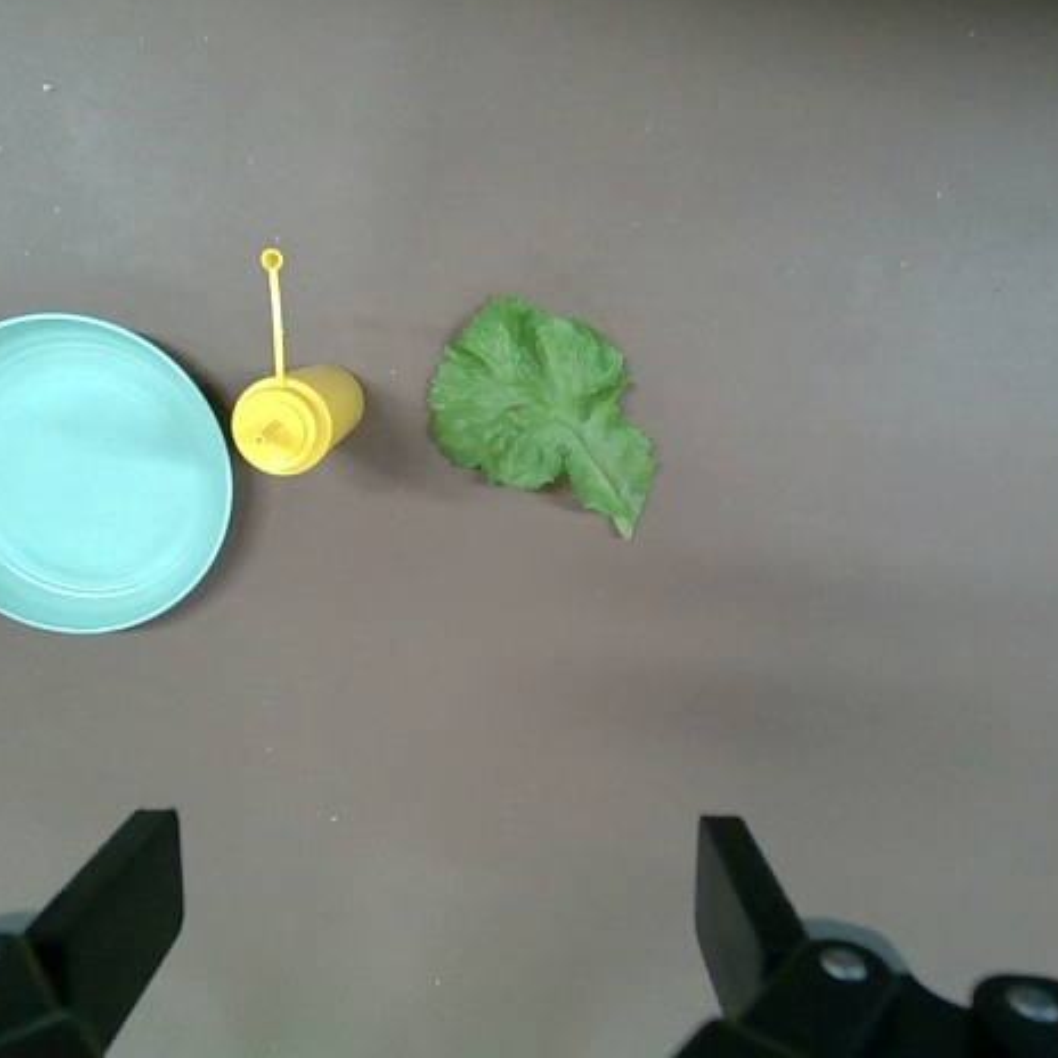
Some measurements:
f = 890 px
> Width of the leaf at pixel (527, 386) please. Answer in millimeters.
That'd be about 140 millimeters.
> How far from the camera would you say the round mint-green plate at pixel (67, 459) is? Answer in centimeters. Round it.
Close to 55 centimeters.
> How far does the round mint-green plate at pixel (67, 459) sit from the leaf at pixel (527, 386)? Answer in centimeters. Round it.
About 29 centimeters apart.
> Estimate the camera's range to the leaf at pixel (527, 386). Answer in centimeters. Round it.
53 centimeters from the camera.
